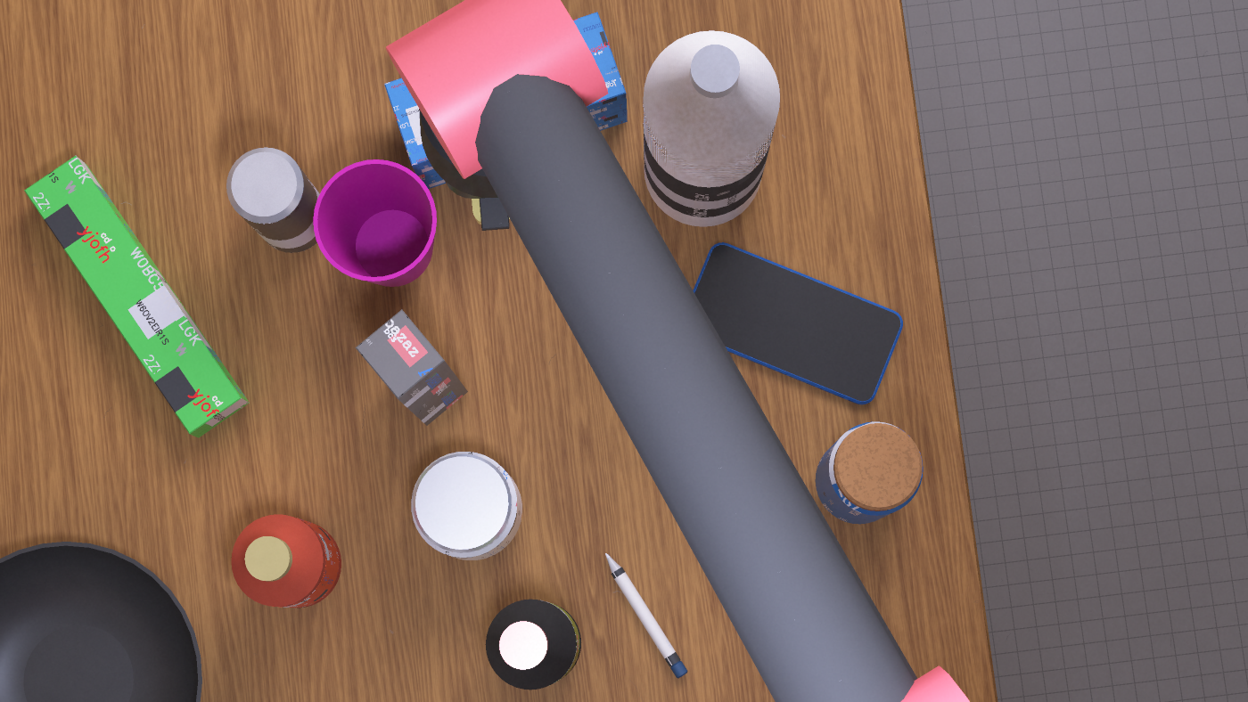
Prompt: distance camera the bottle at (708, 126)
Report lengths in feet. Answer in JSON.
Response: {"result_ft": 4.8}

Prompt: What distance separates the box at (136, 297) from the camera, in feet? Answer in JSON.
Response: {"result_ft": 5.5}

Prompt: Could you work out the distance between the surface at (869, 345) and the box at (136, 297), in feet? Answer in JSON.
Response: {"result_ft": 1.7}

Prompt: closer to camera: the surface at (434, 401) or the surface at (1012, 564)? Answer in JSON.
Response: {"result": "surface at (434, 401)"}

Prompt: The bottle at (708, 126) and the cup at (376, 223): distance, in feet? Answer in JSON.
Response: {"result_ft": 1.2}

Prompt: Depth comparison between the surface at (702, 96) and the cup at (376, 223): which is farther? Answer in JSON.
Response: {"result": "cup at (376, 223)"}

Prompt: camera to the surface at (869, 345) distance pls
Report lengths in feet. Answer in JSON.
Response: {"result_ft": 5.6}

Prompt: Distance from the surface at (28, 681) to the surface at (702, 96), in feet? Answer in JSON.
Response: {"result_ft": 2.2}

